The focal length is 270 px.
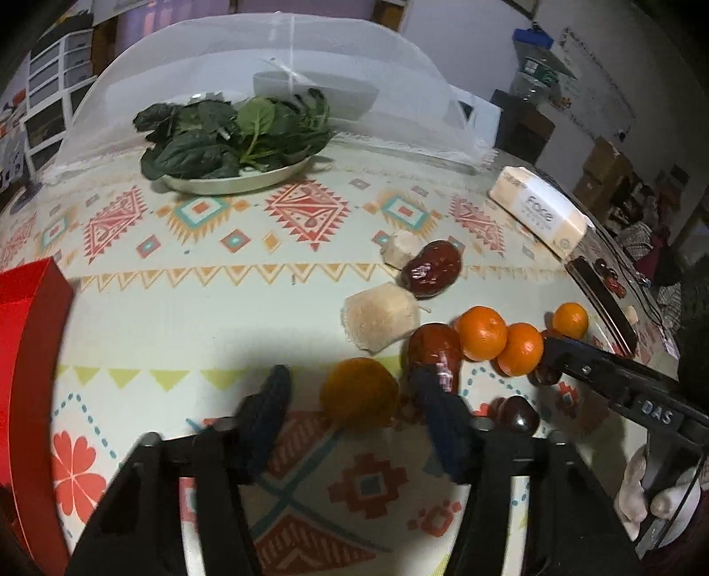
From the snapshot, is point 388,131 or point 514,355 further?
point 388,131

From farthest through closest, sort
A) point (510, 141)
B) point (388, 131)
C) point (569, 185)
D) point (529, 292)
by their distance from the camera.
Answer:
1. point (569, 185)
2. point (510, 141)
3. point (388, 131)
4. point (529, 292)

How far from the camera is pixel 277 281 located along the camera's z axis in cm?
16.4

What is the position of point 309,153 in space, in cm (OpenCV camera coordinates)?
(-4.0, -13.5, 22.4)

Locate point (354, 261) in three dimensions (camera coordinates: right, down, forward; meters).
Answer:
(0.001, -0.027, 0.189)

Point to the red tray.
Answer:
(27, 337)

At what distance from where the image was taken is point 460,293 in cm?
19.4

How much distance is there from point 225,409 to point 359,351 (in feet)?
0.254

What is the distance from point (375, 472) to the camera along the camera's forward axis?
10.9 cm

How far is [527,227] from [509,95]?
1436mm

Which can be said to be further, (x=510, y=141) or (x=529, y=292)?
(x=510, y=141)

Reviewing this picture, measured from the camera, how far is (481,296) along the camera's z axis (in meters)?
0.198

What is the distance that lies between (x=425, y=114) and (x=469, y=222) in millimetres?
188

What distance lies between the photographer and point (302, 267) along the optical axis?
17.5 centimetres

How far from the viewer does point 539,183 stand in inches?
10.82

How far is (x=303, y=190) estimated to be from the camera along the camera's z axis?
0.233 meters

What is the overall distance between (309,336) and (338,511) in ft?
0.303

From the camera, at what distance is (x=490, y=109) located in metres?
0.728

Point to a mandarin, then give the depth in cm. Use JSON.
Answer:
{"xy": [359, 395], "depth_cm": 10.3}
